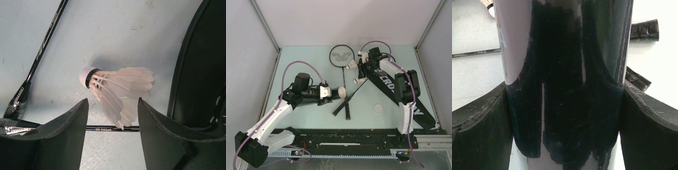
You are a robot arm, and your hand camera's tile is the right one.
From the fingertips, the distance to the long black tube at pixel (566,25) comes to 0.08m.
